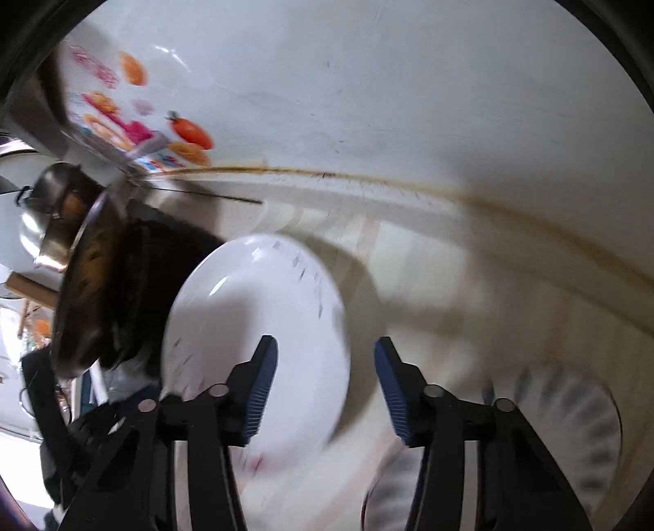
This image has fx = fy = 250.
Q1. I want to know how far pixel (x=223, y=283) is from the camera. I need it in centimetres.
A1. That's 25.6 cm.

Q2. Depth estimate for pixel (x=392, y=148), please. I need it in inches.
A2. 4.8 in from the camera.

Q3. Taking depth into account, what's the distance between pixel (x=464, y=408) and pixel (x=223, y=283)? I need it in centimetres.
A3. My estimate is 24.8 cm.

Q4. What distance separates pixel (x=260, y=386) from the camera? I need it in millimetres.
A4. Around 87 mm.

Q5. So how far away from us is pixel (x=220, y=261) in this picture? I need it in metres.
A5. Somewhere near 0.235 m.

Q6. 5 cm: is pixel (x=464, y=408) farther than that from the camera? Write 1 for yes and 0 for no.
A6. 1

